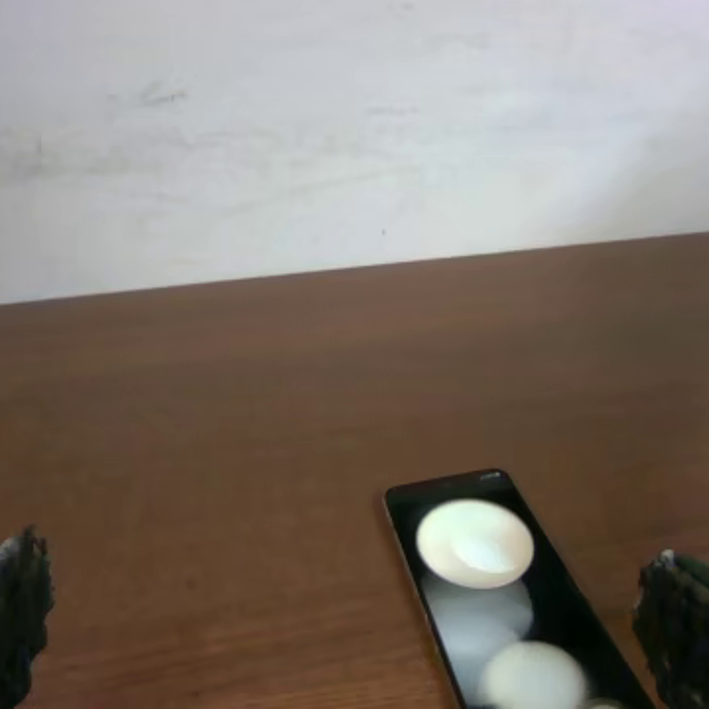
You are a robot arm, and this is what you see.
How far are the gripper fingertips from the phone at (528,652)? 19.9cm.
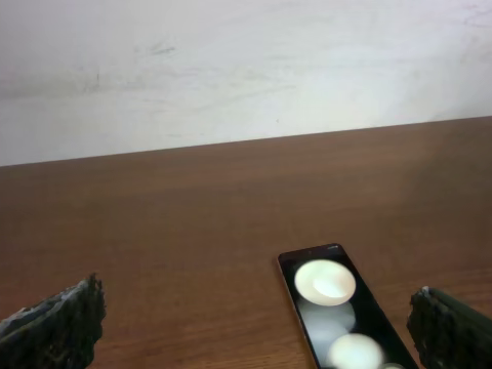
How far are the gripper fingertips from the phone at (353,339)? 19.9cm.
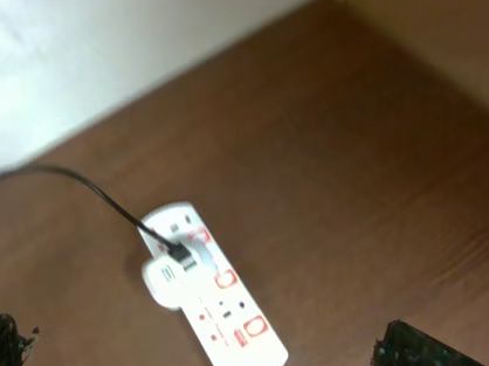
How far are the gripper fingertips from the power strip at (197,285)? 27.0cm.
